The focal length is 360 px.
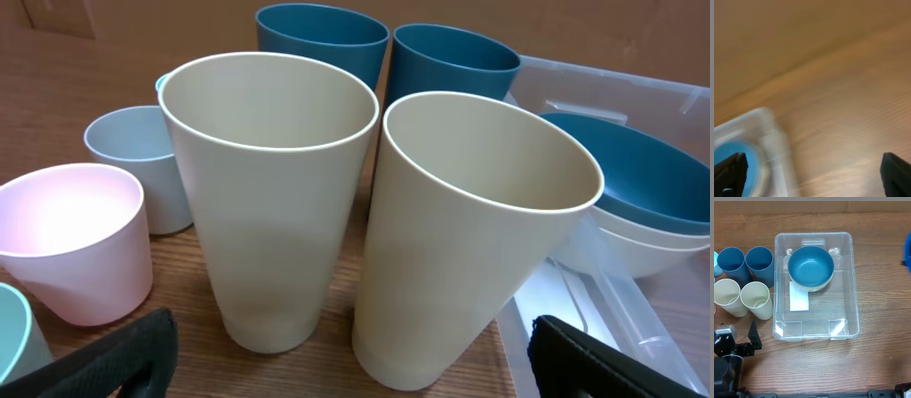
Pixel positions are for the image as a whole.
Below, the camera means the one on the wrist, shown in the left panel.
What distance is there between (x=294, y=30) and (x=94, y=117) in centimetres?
28.8

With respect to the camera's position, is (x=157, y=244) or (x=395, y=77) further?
(x=157, y=244)

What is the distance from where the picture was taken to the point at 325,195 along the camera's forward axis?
141 mm

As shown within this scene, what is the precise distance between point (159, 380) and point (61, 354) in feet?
0.621

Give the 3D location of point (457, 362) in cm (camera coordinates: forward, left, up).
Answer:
(24.8, -6.9, -11.3)

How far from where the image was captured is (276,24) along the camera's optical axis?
0.253m

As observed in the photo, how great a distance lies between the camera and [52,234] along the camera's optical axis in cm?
22.3

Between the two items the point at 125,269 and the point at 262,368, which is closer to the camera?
the point at 125,269

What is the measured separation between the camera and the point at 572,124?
1.215 feet

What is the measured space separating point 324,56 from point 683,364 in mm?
208

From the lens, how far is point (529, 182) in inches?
7.11

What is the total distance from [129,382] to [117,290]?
160mm

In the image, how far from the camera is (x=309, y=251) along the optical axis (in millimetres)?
163

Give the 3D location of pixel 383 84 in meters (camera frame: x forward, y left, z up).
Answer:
(0.586, -0.042, 0.189)

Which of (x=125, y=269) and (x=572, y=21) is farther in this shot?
(x=572, y=21)

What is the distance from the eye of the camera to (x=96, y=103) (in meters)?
0.427

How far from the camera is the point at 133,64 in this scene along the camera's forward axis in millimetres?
517
